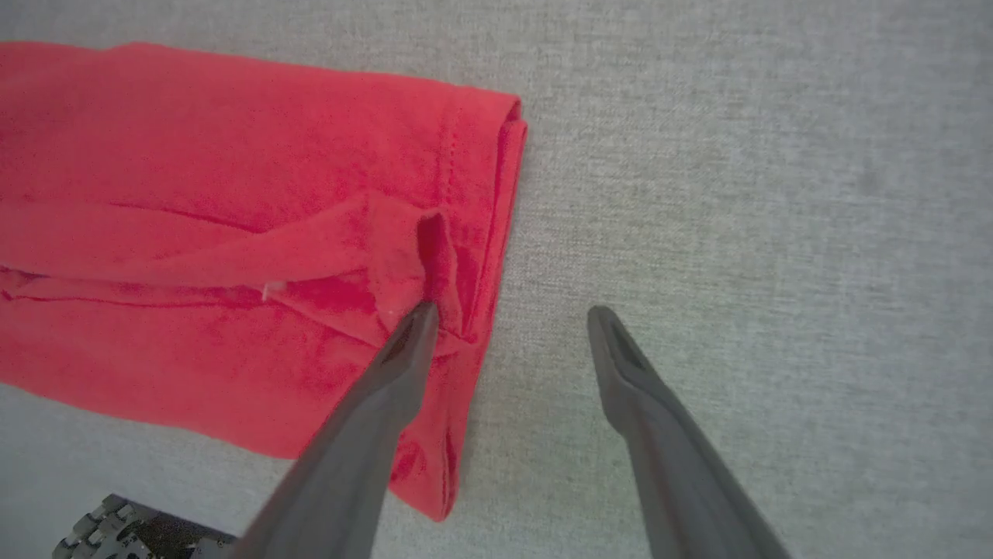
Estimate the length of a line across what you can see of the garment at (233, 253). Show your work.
True size ≈ 13.0 cm
Edge pixels: (202, 433), (268, 62)
Size in the image = √((268 − 202)² + (433 − 62)²) = 377 px
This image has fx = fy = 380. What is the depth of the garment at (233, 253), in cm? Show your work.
Depth = focal length × true size ÷ size in the image = 380 × 13.0 ÷ 377 = 13.1 cm
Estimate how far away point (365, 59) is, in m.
0.121
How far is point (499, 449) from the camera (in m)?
0.120
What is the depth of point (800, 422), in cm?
10.3
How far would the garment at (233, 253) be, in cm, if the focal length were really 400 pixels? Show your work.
Depth = focal length × true size ÷ size in the image = 400 × 13.0 ÷ 377 = 13.8 cm
